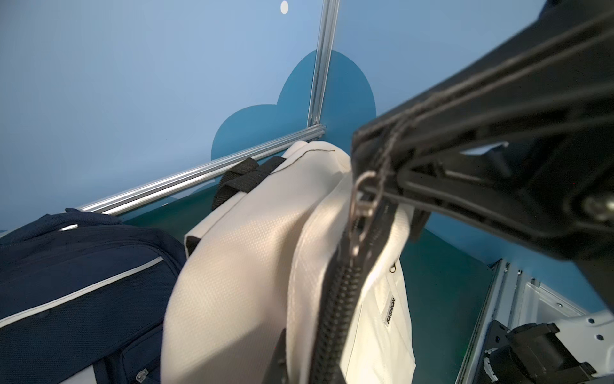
### Could you estimate how far the black zipper at (329,348) is from the camera? No need to be exact.
approximately 6cm

